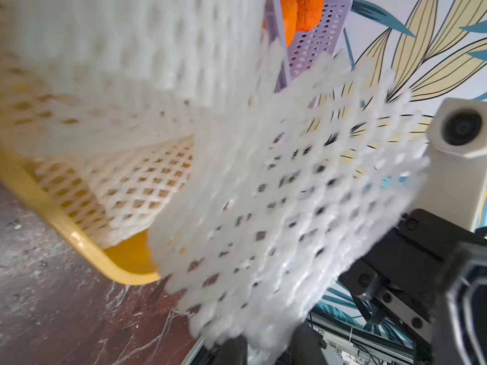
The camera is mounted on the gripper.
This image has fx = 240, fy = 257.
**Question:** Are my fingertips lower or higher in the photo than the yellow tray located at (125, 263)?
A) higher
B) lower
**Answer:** B

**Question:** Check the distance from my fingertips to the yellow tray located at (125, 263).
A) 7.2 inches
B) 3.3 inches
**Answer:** B

